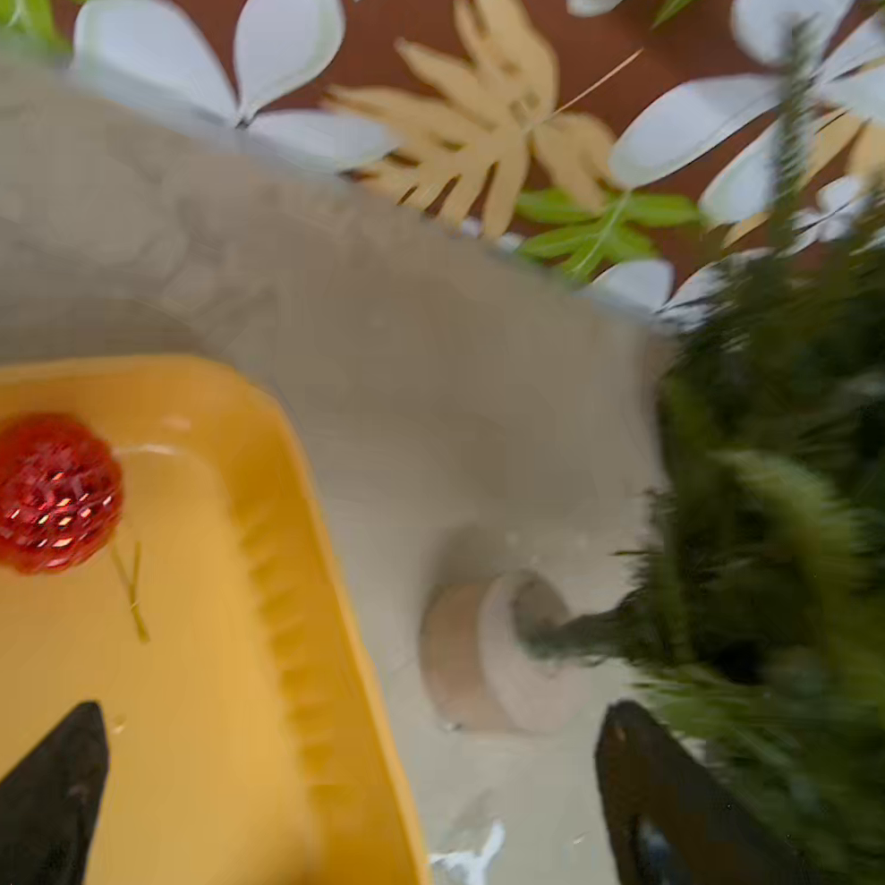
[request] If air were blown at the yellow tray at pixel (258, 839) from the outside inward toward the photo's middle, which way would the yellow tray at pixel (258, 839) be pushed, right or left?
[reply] Right
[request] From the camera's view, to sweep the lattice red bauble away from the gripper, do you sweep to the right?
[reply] No
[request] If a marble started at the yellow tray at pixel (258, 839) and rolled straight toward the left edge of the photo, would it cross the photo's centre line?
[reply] No
